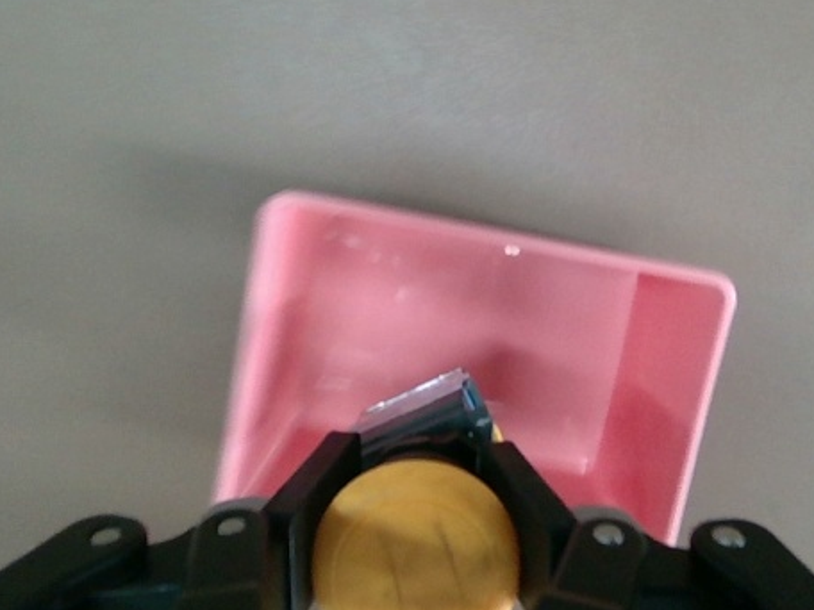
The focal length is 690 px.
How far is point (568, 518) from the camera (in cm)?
11.8
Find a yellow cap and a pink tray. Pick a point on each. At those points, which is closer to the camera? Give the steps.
Yellow cap: pixel (415, 548), depth ≈ 12.7 cm
Pink tray: pixel (588, 348), depth ≈ 28.2 cm
Comparison: 12.7 < 28.2
Closer to the camera: yellow cap
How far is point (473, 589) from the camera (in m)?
0.126
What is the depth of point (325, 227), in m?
0.268
